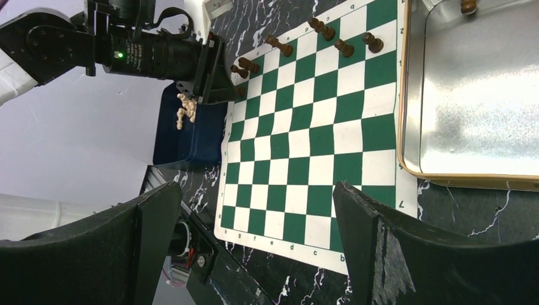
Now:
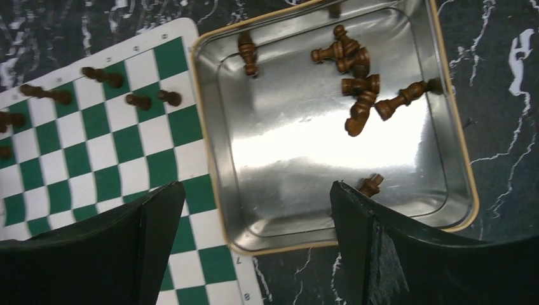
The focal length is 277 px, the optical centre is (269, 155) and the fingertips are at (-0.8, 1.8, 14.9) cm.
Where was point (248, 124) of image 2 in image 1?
[448, 68]
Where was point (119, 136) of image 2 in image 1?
[319, 80]
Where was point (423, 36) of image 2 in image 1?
out of view
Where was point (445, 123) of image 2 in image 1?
out of view
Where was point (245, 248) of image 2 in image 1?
[411, 170]
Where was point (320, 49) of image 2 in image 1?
out of view
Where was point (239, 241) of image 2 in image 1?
[409, 165]
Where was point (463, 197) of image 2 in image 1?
out of view
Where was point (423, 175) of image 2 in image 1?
out of view
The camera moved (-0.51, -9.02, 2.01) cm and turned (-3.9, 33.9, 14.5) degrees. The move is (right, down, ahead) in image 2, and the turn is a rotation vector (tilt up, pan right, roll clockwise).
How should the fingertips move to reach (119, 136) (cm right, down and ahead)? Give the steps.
Same point in image 1: (319, 80)
Lens distortion: small
Without the rotation = (319, 80) rotated by (3.9, -33.9, -14.5) degrees = (122, 62)
Parallax in y = 62 − 136 = -74 px
Pixels from centre = 62 − 155 = -93 px
Depth = (focal length × move down − pixels from centre × move ahead) / parallax = (277 × (-9.02) − (-93) × 2.01) / (-74) = (-2498.54 − (-186.93)) / (-74) = -2311.61 / (-74) = 31.2 cm
Right of the camera ≈ -17.2 cm
Down from the camera ≈ -2.2 cm
Offset = (right, down, depth) − fingertips = (-17.2, -2.2, 31.2) − (-0.8, 1.8, 14.9) = (-16.4, -4.0, 16.3) cm
Between the fingers? no
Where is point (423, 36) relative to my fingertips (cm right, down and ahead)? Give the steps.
Same point in image 1: out of view, so can't triangulate
Depth by eye ≈ 22.0 cm
Right of the camera ≈ 12.3 cm
Down from the camera ≈ -9.6 cm
Offset = (right, down, depth) − fingertips = (12.3, -9.6, 22.0) − (-0.8, 1.8, 14.9) = (13.1, -11.4, 7.1) cm
Between the fingers? no
